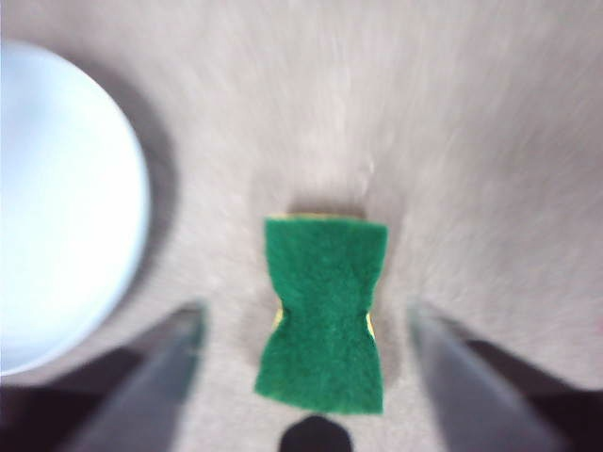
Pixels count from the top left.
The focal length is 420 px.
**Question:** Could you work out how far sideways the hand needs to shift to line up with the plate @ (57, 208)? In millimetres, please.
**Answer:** left 160

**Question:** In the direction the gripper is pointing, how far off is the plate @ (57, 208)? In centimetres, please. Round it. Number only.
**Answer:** 14

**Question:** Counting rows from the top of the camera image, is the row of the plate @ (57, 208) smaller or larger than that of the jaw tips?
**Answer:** smaller

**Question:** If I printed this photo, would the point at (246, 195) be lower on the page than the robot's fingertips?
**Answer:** no

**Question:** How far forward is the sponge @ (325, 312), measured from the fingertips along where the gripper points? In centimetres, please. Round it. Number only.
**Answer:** 7

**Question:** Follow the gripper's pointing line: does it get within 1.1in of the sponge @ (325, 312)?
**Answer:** no

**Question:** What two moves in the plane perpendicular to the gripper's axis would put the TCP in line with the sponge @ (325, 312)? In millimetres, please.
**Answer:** right 9 and down 48

